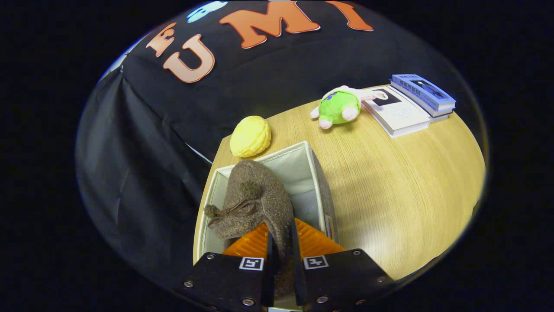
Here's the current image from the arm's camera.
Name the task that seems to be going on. Handling a soft toy at a bin
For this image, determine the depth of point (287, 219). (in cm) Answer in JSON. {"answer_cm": 13.2}
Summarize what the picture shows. A gripper with orange fingers is at a brown plush-looking object in a pale fabric bin, with a yellow round item, a green and pink toy and some books nearby on a wooden table.
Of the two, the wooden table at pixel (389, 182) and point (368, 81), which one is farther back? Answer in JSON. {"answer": "point (368, 81)"}
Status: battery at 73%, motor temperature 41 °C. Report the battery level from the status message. The battery level is 73%.
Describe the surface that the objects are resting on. They are on a light wooden table with a dark cloth backdrop behind it.
